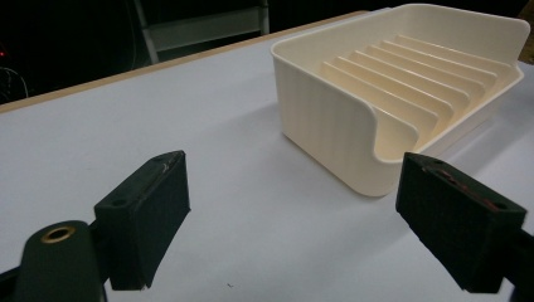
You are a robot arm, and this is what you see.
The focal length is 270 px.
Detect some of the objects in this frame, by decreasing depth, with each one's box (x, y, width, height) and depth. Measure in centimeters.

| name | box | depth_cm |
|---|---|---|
| grey metal frame | [134, 0, 136, 64] | 151.1 |
| cream plastic dish rack | [271, 4, 259, 192] | 24.6 |

